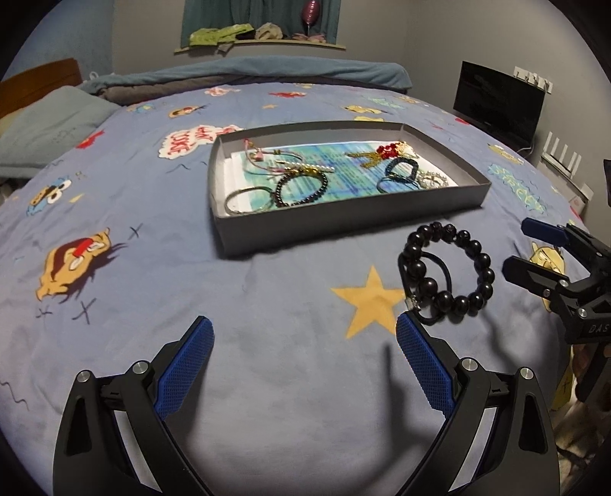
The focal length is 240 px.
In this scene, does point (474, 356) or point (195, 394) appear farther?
point (474, 356)

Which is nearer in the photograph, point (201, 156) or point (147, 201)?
point (147, 201)

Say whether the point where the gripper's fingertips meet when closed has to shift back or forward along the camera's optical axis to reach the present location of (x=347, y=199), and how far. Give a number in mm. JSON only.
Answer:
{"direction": "forward", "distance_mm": 29}

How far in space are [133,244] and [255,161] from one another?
175 mm

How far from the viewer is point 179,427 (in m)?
0.080

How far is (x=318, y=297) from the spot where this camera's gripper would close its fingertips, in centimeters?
1.5

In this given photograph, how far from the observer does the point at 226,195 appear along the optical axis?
219 mm

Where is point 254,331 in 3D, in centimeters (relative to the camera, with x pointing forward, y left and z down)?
(12.3, 2.8, 4.4)

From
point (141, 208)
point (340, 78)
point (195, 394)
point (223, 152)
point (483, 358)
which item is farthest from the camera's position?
point (340, 78)

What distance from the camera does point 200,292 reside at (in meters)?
0.136

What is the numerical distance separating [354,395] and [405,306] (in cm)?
6.6

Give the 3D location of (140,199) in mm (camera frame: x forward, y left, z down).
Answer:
(212, 185, -59)

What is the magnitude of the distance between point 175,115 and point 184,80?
534 mm

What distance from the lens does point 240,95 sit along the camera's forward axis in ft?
2.127

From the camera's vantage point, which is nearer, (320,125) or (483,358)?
(483,358)

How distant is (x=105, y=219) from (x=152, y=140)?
24.7 centimetres

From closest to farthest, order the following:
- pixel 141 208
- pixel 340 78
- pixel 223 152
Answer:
pixel 141 208 < pixel 223 152 < pixel 340 78

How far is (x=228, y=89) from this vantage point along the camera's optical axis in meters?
0.744

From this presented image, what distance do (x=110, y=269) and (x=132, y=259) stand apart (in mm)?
21

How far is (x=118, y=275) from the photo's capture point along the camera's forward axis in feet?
0.433

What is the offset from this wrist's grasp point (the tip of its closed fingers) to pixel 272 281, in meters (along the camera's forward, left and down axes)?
(0.016, 0.020, -0.016)

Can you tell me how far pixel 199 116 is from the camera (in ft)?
1.507

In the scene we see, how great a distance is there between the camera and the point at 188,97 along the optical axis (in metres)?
0.652

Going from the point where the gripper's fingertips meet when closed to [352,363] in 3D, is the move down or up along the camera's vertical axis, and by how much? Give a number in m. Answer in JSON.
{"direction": "down", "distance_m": 0.026}

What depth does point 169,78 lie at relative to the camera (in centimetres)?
73.7

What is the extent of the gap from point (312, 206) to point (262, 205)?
68 mm

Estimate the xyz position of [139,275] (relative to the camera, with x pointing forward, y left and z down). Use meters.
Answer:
(0.136, 0.117, 0.016)
